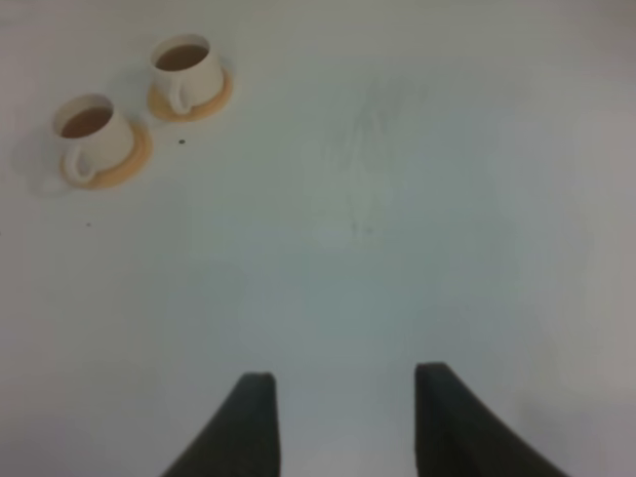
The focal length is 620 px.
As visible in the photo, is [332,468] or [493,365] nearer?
[332,468]

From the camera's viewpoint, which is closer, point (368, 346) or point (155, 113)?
point (368, 346)

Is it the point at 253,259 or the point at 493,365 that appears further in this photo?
the point at 253,259

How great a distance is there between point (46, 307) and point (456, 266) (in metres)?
0.295

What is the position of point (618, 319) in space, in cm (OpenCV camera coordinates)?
(19.1, 5.2, 39.7)

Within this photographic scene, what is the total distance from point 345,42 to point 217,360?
351 millimetres

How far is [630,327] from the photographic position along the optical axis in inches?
15.47

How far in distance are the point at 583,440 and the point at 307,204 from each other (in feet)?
1.253

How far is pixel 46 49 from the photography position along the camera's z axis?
25.70 inches

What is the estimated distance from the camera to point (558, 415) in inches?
14.24

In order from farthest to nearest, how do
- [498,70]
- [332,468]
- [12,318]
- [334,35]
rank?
[334,35] > [498,70] > [12,318] > [332,468]

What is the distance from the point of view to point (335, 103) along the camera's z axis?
1.822ft

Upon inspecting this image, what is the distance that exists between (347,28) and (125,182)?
27.1cm

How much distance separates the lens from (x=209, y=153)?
531mm

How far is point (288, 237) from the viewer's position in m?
0.466

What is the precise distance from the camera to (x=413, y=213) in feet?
1.534

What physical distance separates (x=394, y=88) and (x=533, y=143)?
5.25 inches

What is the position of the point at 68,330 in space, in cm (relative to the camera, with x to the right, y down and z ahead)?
(-17.5, 6.5, 43.5)

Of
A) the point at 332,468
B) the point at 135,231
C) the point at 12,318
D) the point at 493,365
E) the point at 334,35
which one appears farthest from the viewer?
the point at 334,35

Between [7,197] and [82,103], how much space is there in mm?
101

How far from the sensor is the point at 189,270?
456 millimetres

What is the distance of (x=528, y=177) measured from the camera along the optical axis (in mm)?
477

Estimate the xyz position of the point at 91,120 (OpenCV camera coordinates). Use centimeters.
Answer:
(-19.2, -10.0, 52.8)
